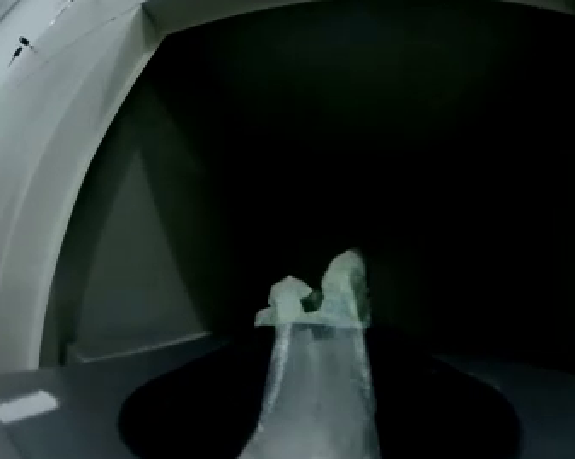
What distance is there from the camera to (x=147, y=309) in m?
0.177

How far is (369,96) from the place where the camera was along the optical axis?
6.01 inches

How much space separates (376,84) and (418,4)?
5.9 centimetres

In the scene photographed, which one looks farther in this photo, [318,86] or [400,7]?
[318,86]

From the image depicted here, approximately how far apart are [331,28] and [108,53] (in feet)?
0.415

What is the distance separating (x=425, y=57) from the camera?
0.110 metres

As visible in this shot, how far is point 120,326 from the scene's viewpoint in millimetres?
154

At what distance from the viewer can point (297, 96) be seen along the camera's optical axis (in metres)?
0.171

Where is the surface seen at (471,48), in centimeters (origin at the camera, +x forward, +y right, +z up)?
(9.4, 9.4, 9.3)

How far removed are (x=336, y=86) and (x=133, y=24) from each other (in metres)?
0.136

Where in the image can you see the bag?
(314, 422)

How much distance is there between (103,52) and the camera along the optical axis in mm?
113

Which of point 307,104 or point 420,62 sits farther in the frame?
point 307,104

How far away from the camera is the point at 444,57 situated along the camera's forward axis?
10.6cm

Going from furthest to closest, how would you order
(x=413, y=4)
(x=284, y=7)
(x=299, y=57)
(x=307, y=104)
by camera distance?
(x=307, y=104), (x=299, y=57), (x=284, y=7), (x=413, y=4)

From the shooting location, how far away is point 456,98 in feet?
0.427

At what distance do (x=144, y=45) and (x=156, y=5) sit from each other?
1.06 inches

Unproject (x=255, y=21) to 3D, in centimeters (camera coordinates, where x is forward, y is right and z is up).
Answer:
(11.8, -2.1, 11.5)
